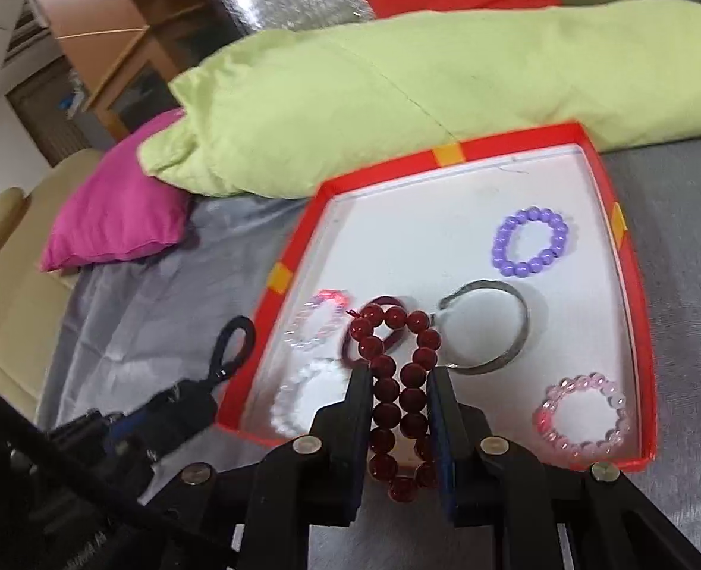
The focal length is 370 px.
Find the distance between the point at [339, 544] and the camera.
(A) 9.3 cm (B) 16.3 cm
(B) 16.3 cm
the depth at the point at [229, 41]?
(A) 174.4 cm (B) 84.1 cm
(B) 84.1 cm
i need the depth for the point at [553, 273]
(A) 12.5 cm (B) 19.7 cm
(B) 19.7 cm
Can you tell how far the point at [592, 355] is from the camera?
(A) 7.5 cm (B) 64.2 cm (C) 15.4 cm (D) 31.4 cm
(C) 15.4 cm
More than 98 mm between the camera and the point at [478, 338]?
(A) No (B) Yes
(B) Yes
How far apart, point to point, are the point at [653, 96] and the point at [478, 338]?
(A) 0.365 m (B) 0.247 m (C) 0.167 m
(B) 0.247 m
